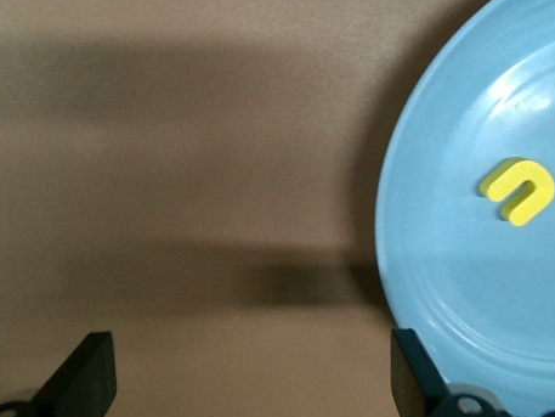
When the yellow letter is moved to the blue plate at (464, 274), is the motion up or down in the image? Return JSON.
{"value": "down"}
Which way along the left-right axis of the frame is the hand from the yellow letter? Return JSON.
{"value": "left"}
Is the robot hand farther right than the blue plate at (464, 274)? Return JSON.
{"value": false}
i'm wondering: would 20 millimeters forward take the fingertips past the blue plate at (464, 274)? Return JSON.
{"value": false}
